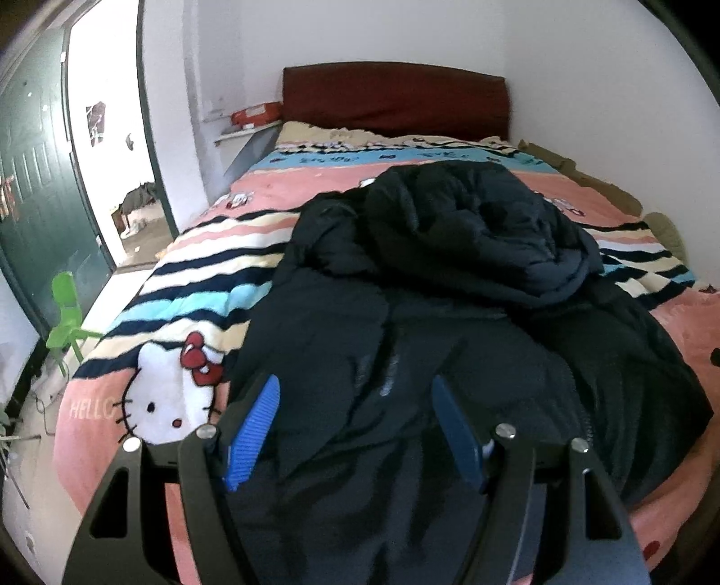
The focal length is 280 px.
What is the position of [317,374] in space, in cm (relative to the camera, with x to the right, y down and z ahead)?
(-2.9, 5.1, 19.6)

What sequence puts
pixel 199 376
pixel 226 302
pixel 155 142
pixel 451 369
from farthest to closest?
1. pixel 155 142
2. pixel 226 302
3. pixel 199 376
4. pixel 451 369

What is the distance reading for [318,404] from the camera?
0.579ft

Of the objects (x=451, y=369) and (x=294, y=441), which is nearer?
(x=294, y=441)

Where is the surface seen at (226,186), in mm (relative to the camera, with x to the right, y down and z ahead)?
(-725, -644, 1310)

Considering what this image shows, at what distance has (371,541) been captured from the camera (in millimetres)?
98

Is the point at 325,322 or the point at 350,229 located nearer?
the point at 325,322

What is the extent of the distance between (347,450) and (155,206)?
270.3cm

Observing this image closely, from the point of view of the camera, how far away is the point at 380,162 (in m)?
1.01

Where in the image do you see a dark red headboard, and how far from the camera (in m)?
(396, 99), 1.292 m

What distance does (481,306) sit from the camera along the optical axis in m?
0.23

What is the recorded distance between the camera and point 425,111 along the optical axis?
1326mm

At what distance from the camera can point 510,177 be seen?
253mm

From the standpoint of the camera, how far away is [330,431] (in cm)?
16.1

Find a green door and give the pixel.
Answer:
(32, 180)

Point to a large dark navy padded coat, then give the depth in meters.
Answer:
(428, 293), 0.258 meters

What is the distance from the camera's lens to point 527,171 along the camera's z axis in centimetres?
97.7

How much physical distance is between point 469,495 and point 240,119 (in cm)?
175.4

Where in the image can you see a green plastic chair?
(68, 315)

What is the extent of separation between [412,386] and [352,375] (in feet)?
0.14

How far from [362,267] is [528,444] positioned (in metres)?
0.25
